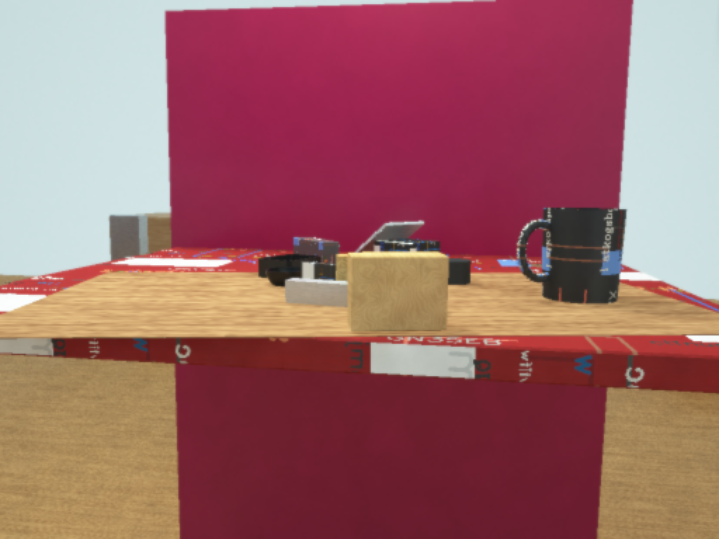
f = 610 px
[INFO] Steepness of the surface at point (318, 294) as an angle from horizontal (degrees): 90
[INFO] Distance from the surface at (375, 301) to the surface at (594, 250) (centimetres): 27.3
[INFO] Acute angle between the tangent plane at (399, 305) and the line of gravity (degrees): 0
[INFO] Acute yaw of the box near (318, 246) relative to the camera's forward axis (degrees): 32
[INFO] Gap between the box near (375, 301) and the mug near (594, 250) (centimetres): 15.3
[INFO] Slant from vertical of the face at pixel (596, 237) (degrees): 2
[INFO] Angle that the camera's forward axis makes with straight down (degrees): 83
